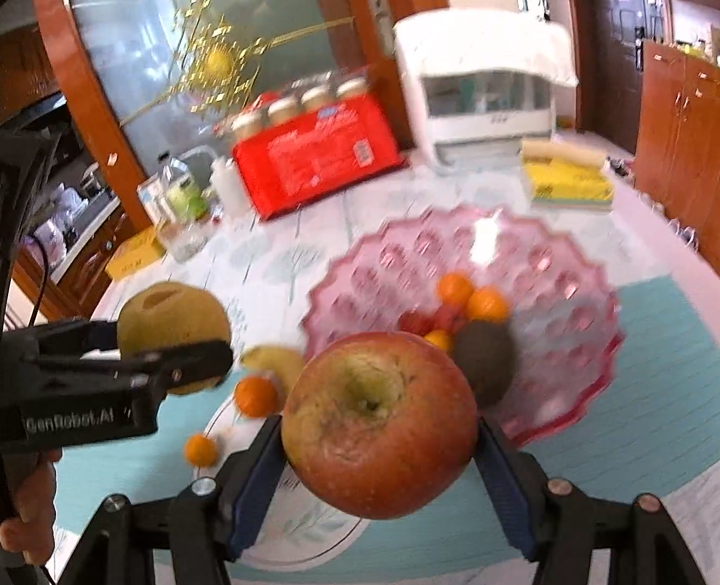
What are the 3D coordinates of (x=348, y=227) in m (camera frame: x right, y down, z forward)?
(-0.019, -0.101, 0.511)

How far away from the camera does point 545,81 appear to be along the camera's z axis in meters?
0.42

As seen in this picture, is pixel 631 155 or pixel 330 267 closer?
pixel 330 267

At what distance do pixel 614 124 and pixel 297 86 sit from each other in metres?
2.96

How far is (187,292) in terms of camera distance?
0.15 meters

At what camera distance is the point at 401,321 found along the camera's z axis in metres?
0.32

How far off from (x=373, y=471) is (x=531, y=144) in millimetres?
489

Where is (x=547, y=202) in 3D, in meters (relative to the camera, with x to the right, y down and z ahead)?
(0.269, -0.139, 0.420)

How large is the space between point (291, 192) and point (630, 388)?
567 millimetres

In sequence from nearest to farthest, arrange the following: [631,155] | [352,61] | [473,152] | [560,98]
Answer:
1. [473,152]
2. [352,61]
3. [631,155]
4. [560,98]

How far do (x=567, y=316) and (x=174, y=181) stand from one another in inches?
29.95

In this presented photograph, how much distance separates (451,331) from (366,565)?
8.37 inches

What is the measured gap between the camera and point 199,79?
56.9cm

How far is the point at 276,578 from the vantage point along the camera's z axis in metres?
0.19

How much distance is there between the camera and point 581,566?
0.121ft

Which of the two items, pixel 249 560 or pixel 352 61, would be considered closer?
pixel 249 560

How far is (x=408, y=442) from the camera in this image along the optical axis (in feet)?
0.27

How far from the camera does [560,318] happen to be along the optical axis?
0.27 m

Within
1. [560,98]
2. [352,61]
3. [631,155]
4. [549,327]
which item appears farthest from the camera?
[560,98]

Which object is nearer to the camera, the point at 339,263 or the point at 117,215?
the point at 339,263

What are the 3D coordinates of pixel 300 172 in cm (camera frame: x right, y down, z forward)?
(-10.5, -21.4, 55.5)

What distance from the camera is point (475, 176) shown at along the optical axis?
540 mm

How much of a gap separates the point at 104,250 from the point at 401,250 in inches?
68.34
